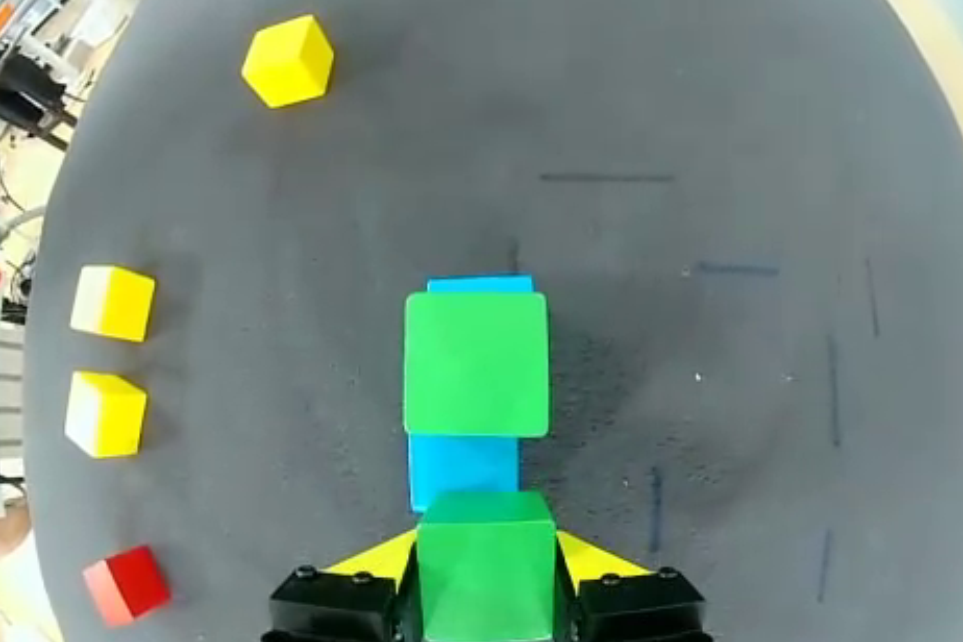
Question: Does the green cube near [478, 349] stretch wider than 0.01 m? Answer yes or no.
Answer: Yes

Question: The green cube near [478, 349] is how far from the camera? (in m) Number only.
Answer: 0.090

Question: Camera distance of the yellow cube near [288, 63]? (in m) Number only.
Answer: 0.133

